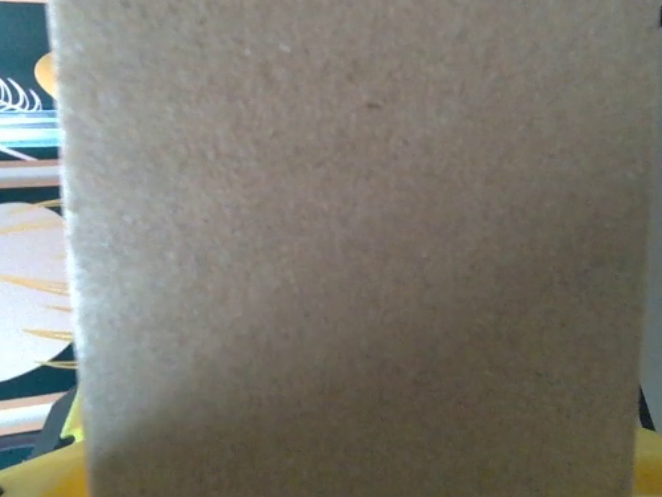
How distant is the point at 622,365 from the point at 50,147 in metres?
0.919

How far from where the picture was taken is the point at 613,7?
0.048 m

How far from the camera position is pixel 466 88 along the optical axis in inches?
1.92

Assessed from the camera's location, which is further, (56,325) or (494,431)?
(56,325)

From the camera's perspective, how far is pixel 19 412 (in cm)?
70.3

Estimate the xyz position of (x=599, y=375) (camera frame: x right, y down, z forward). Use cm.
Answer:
(2.7, 1.3, 5.1)

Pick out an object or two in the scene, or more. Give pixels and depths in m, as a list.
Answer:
- cardboard panel (359, 178): 0.050 m

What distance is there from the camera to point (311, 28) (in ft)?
0.159

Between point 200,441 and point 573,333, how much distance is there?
38 mm

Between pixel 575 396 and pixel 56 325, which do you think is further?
pixel 56 325

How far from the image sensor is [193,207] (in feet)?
0.167

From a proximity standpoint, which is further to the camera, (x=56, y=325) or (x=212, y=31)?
(x=56, y=325)

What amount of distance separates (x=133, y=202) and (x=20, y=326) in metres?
0.806

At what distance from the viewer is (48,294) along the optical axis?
758mm

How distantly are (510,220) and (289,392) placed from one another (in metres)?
0.028

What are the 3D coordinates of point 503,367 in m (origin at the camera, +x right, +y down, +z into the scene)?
(0.017, 0.012, 0.051)

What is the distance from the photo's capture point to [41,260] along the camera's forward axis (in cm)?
77.2

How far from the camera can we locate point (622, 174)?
0.050 meters
